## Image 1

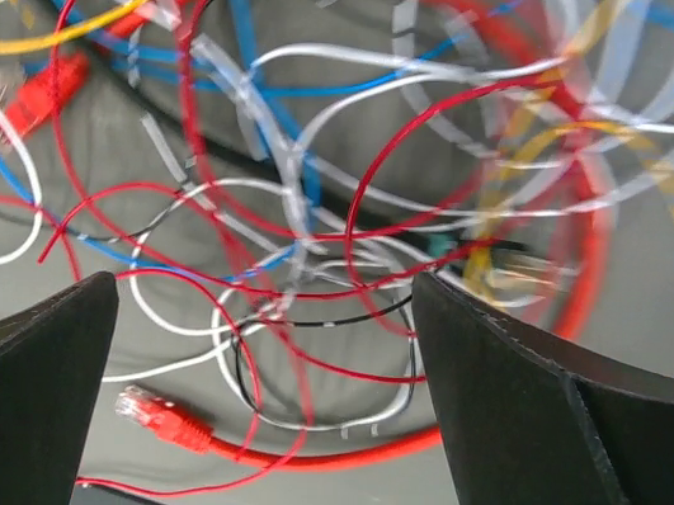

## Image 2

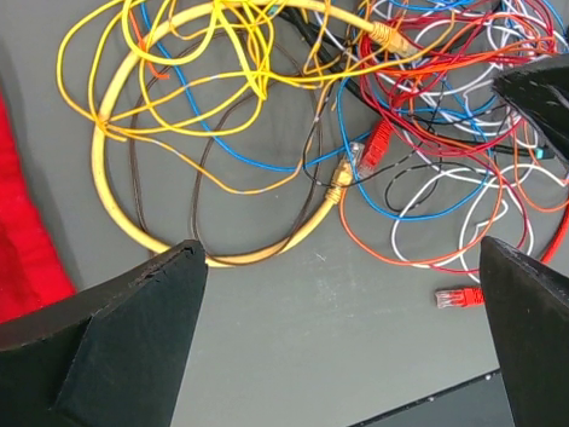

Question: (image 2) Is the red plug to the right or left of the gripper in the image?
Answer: right

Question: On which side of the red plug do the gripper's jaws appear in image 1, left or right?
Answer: right

